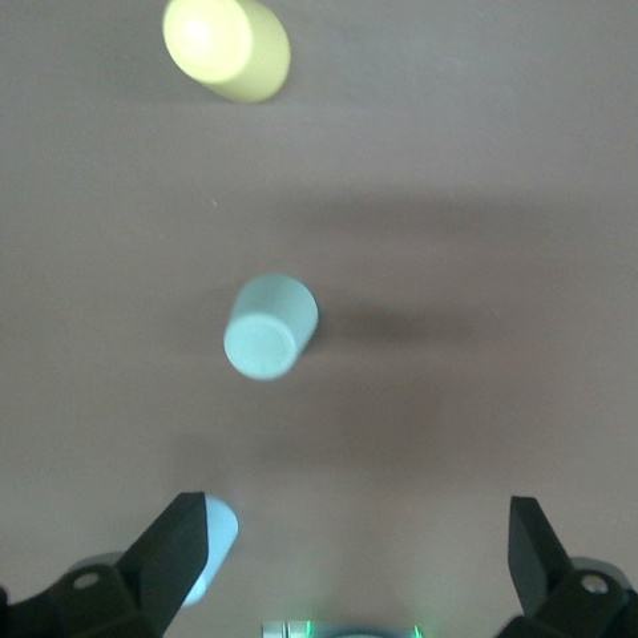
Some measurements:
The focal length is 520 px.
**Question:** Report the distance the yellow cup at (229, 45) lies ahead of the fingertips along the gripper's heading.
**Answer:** 19.4cm.

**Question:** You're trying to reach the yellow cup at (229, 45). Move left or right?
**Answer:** Left.

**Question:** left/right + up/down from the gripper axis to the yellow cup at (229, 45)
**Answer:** Left by 9.6cm, then up by 21.7cm.

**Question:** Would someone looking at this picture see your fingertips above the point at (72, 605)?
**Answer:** Yes.

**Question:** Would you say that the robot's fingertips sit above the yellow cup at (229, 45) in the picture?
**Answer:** No.

